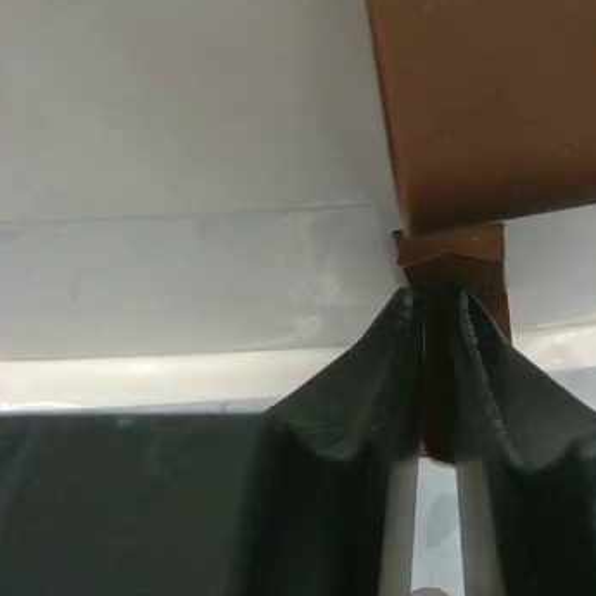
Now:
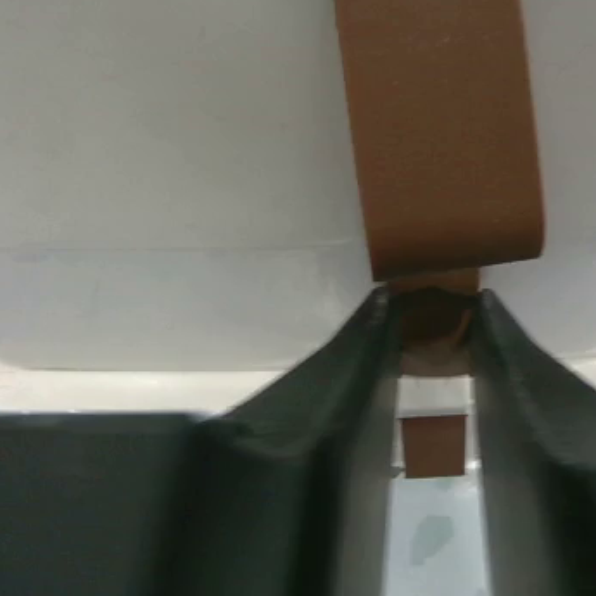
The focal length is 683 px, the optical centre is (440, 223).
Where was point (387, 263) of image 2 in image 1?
[427, 214]
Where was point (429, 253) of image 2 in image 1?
[479, 198]
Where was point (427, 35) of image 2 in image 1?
out of view
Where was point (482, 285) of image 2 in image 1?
[506, 247]
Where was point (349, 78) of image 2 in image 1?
out of view
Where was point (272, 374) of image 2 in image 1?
[271, 353]
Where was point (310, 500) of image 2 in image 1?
on the gripper
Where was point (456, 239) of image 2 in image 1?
[514, 179]
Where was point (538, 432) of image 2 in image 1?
on the gripper
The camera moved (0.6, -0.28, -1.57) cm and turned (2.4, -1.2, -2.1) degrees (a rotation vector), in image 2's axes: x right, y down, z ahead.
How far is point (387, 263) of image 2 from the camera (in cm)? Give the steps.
In image 1: (427, 214)
Lens distortion: small
Without the rotation = (427, 214) rotated by (-2.4, 1.2, 2.1) degrees = (441, 242)
Shift in x = 441 - 387 = 54 px
Pixels from centre = 441 - 440 = 1 px
Depth = (focal length * move right - pixels from centre * move ahead) / shift = (683 * 0.6 - 1 * (-1.57)) / 54 = (409.8 - (-1.57)) / 54 = 411.37 / 54 = 7.6 cm
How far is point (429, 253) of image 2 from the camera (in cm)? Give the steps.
In image 1: (479, 198)
Lens distortion: small
Without the rotation = (479, 198) rotated by (-2.4, 1.2, 2.1) degrees = (494, 228)
Shift in x = 494 - 429 = 65 px
Pixels from centre = 494 - 440 = 54 px
Depth = (focal length * move right - pixels from centre * move ahead) / shift = (683 * 0.6 - 54 * (-1.57)) / 65 = (409.8 - (-84.78)) / 65 = 494.58 / 65 = 7.6 cm
